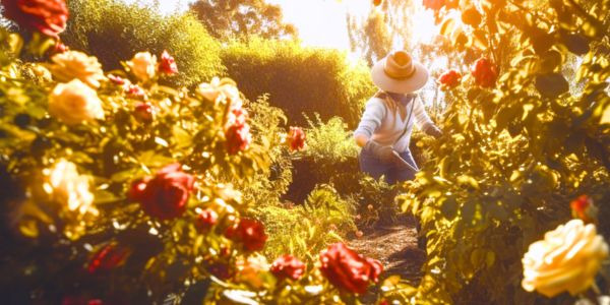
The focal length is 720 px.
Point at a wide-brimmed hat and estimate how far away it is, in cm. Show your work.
Position in the image: (399, 73)
Endpoints: (371, 70), (427, 76)
Apparent span = √((427 − 371)² + (76 − 70)²) = 56 px
Physical span ≈ 37.6 cm
Depth = focal length × physical span ÷ apparent span = 720 × 37.6 ÷ 56 = 483.4 cm
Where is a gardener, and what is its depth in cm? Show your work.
Position in the image: (393, 119)
Endpoints: (387, 182), (404, 51)
Apparent span = √((404 − 387)² + (182 − 51)²) = 132 px
Physical span ≈ 88.8 cm
Depth = focal length × physical span ÷ apparent span = 720 × 88.8 ÷ 132 = 484.4 cm
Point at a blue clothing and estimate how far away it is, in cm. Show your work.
Position in the image: (386, 168)
Endpoints: (358, 160), (416, 172)
Apparent span = √((416 − 358)² + (172 − 160)²) = 59 px
Physical span ≈ 40.0 cm
Depth = focal length × physical span ÷ apparent span = 720 × 40.0 ÷ 59 = 488.1 cm
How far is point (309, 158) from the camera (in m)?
7.02
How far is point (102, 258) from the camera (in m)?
2.25
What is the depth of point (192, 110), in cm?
259.5
